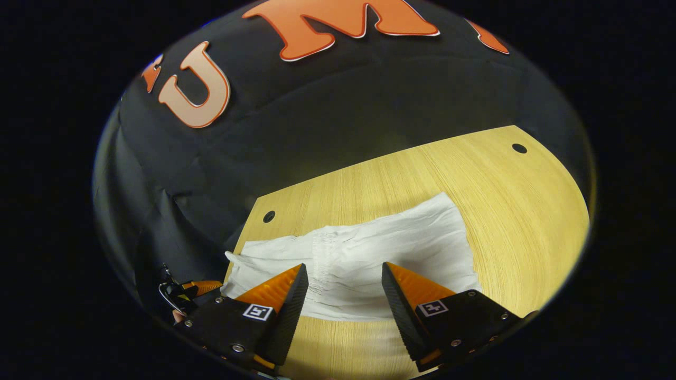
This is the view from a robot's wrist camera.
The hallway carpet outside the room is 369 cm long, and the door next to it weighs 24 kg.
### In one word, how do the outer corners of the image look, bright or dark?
Dark

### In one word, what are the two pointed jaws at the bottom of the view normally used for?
Gripping

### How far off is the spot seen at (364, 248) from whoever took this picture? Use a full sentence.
The distance between the lens and the spot seen at (364, 248) is 11.7 in.

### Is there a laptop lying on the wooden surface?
No, there is no laptop on it.

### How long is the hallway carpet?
369 cm

